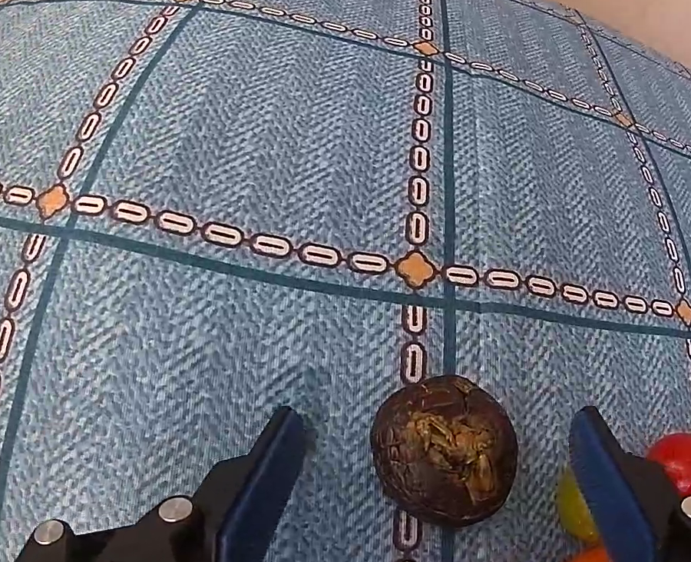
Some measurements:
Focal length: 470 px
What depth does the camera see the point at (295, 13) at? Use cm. 21 centimetres
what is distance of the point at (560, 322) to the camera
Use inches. 6 inches
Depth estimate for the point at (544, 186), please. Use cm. 18 centimetres
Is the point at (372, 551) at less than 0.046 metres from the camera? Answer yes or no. no
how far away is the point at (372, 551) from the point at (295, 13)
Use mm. 231 millimetres
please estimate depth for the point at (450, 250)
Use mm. 161 millimetres
